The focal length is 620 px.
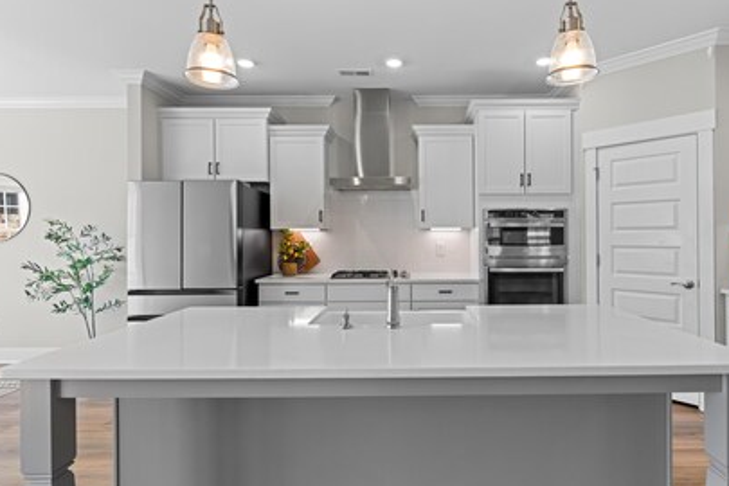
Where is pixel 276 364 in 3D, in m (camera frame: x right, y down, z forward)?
(-0.24, 0.34, 1.74)

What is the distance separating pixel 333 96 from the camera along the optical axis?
5.82 metres

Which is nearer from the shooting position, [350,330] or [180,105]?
[350,330]

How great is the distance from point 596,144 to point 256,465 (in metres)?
3.64

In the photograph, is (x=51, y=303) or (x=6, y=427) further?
(x=51, y=303)

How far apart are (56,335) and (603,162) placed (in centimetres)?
531

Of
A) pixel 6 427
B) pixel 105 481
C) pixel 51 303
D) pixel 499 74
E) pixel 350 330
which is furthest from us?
pixel 51 303

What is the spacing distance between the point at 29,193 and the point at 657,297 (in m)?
5.77

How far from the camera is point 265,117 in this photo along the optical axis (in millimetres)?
5459

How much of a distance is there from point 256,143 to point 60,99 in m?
2.19

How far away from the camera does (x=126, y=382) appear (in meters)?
1.77

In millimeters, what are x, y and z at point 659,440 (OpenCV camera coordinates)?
(1101, 735, 2240)

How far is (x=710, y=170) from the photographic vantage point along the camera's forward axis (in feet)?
13.3

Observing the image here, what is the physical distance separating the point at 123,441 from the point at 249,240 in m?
2.85

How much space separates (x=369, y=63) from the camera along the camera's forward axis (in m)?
4.85

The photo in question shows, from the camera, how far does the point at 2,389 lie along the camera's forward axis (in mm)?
5217

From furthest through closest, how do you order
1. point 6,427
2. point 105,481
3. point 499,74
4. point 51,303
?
point 51,303 → point 499,74 → point 6,427 → point 105,481

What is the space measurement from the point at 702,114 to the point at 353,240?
10.2 ft

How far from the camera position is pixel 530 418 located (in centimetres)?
228

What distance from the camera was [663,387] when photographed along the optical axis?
1.67 meters

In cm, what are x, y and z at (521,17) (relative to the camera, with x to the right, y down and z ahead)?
(97, -140, 384)

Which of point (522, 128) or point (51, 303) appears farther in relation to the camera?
point (51, 303)

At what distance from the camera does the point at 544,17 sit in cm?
384
